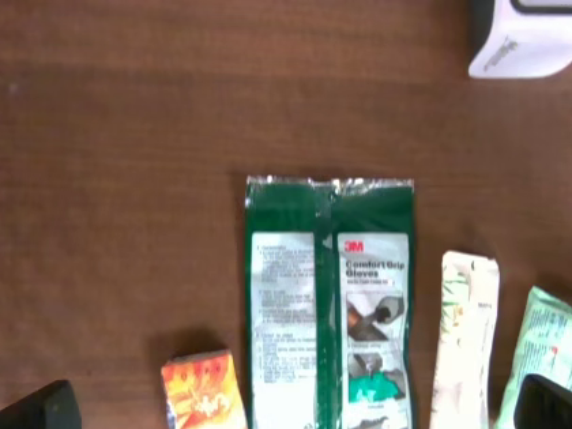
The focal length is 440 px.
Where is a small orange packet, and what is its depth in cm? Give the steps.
Location: (207, 421)
Edges: (167, 413), (241, 399)
Size in pixels = √((241 − 167)² + (413 − 399)²) = 75 px
Physical size ≈ 5.6 cm
Distance = focal length × physical size / size in pixels = 440 × 5.6 / 75 = 32.9 cm
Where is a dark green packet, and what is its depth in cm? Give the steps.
Location: (328, 229)
Edges: (248, 334), (407, 331)
Size in pixels = √((407 − 248)² + (334 − 331)²) = 159 px
Physical size ≈ 12.8 cm
Distance = focal length × physical size / size in pixels = 440 × 12.8 / 159 = 35.4 cm
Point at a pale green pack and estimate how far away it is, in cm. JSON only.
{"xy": [567, 352], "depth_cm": 35.2}
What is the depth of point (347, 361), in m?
0.347
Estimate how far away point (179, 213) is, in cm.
36.1
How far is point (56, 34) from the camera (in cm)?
35.8
